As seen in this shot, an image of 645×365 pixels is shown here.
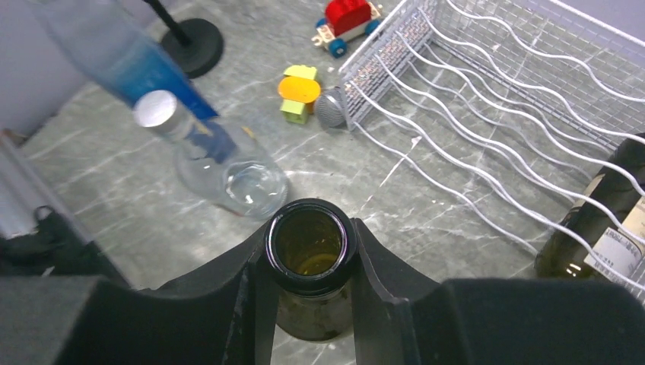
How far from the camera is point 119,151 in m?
0.53

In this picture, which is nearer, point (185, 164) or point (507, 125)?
point (185, 164)

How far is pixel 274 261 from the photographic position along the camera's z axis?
0.10 metres

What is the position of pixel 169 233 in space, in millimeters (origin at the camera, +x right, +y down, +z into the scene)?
(-231, 76, 477)

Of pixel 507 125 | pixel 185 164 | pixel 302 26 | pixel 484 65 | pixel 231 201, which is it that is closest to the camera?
pixel 185 164

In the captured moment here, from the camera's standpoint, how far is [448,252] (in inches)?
16.66

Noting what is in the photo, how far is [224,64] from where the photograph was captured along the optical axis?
551 millimetres

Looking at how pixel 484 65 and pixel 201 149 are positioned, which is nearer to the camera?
pixel 201 149

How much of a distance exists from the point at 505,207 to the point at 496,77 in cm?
19.7

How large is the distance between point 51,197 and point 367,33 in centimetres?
56.2

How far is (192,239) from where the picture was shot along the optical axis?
1.540 ft

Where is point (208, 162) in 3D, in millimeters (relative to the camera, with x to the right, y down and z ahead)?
(-116, -18, 317)

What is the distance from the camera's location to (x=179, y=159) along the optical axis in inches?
12.82

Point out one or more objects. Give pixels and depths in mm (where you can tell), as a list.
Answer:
- dark bottle [598,220]: 344 mm
- white wire wine rack [502,84]

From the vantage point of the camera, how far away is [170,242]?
1.549ft

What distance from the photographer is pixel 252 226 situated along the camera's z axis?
18.29 inches

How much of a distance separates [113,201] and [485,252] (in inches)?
21.24

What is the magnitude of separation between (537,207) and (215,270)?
454 millimetres
